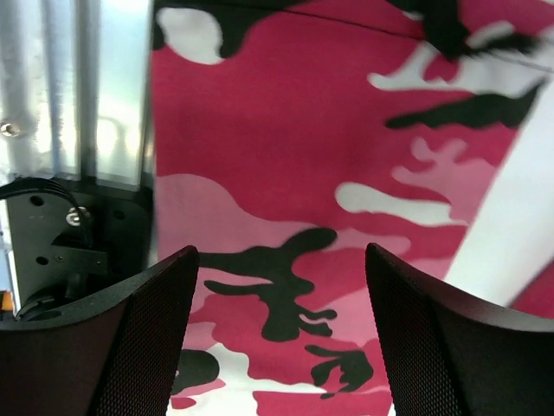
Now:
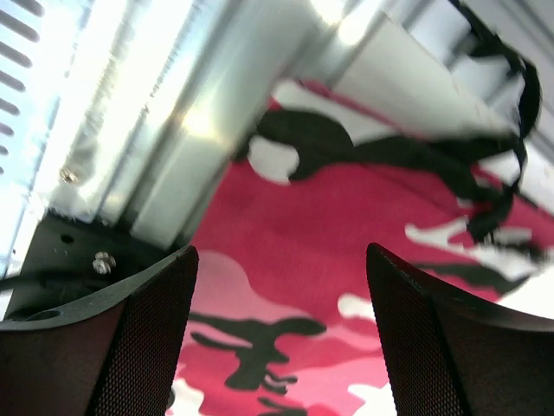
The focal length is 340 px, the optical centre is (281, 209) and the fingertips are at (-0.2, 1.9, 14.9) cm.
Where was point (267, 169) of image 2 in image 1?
[192, 50]
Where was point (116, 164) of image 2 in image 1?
[50, 97]
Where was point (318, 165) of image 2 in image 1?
[243, 28]
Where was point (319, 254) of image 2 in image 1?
[293, 144]
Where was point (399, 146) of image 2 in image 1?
out of view
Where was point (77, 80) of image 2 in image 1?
out of view
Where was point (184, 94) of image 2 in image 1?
out of view
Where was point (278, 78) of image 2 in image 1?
out of view
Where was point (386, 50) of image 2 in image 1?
out of view
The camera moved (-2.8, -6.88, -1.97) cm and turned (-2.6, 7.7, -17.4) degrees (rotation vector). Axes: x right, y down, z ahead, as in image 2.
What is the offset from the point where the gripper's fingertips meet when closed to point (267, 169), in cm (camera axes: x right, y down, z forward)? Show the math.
Match in image 1: (192, 50)
Lens distortion: small
Corrected for the turn = (192, 50) rotated by (2.6, -7.7, 17.4) degrees = (197, -3)
Disparity in y = -3 - 169 = -172 px
Pixels from centre = -3 - 209 = -212 px
Depth = (focal length * move down - pixels from centre * move ahead) / disparity = (340 * (-6.88) - (-212) * (-1.97)) / (-172) = (-2339.2 - 417.64) / (-172) = -2756.84 / (-172) = 16.0 cm
Right of the camera = (x - centre x) * depth / focal length = (267 - 281) * 16.0 / 340 = -0.7 cm
Down from the camera = (y - centre y) * depth / focal length = (169 - 209) * 16.0 / 340 = -1.9 cm
From the fingertips = (right, down, depth) - fingertips = (-0.7, -1.9, 16.0) - (-0.2, 1.9, 14.9) = (-0.5, -3.8, 1.1) cm
Would the fingertips close on that exact spot? no
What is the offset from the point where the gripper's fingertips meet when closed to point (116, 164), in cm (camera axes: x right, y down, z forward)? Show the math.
Match in image 1: (50, 97)
Lens distortion: small
Corrected for the turn = (50, 97) rotated by (2.6, -7.7, 17.4) degrees = (25, -13)
Disparity in y = -13 - 164 = -177 px
Pixels from centre = -13 - 209 = -222 px
Depth = (focal length * move down - pixels from centre * move ahead) / disparity = (340 * (-6.88) - (-222) * (-1.97)) / (-177) = (-2339.2 - 437.34) / (-177) = -2776.54 / (-177) = 15.7 cm
Right of the camera = (x - centre x) * depth / focal length = (116 - 281) * 15.7 / 340 = -7.6 cm
Down from the camera = (y - centre y) * depth / focal length = (164 - 209) * 15.7 / 340 = -2.1 cm
From the fingertips = (right, down, depth) - fingertips = (-7.6, -2.1, 15.7) - (-0.2, 1.9, 14.9) = (-7.4, -4.0, 0.8) cm
Would the fingertips close on that exact spot? no
